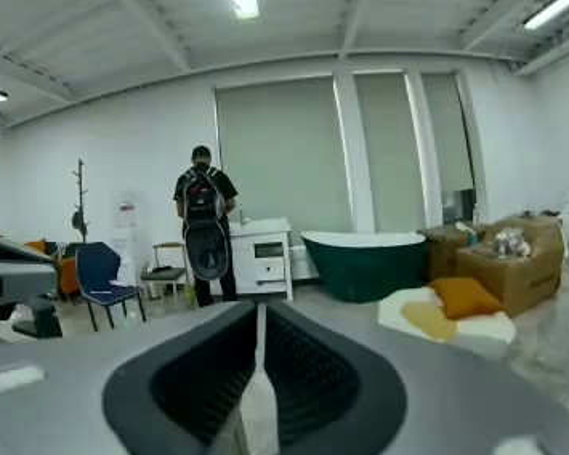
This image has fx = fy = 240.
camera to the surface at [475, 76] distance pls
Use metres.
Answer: about 2.58m
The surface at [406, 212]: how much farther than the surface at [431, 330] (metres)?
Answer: about 1.58m
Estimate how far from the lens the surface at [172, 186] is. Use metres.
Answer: about 2.78m
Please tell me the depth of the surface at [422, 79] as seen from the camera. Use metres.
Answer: about 2.73m
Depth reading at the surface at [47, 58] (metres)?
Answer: about 1.55m
